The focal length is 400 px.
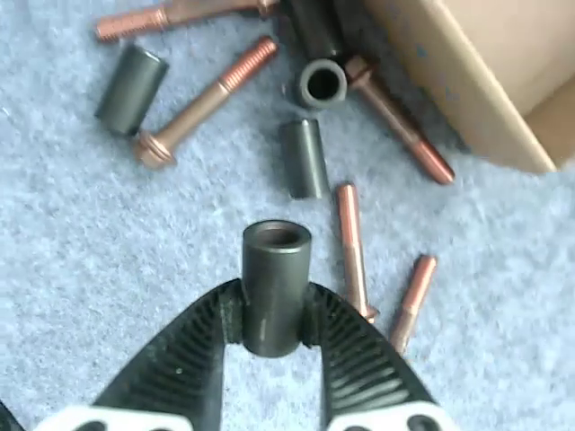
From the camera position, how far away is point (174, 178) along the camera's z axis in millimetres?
184

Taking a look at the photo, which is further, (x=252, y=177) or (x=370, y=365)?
(x=252, y=177)

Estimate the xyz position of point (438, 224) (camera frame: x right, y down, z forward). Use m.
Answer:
(0.069, 0.004, 0.199)

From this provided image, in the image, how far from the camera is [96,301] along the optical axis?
0.642ft

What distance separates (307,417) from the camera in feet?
0.724

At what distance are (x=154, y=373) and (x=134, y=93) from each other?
0.116 m

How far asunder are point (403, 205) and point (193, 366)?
0.135m

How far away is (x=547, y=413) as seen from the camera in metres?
0.232

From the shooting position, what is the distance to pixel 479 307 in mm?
211

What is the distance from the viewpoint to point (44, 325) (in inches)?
7.72

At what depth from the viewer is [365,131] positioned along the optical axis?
185mm

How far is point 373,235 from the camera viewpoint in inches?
7.78

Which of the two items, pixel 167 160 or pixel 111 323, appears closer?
pixel 167 160

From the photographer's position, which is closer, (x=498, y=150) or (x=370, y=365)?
(x=370, y=365)

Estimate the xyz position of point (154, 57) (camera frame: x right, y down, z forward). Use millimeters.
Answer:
(-56, -62, 158)

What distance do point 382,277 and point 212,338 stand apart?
4.82 inches

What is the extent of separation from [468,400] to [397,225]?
0.364 feet

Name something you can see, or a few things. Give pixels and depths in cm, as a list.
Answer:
- cardboard box (449, 85): 15.1 cm
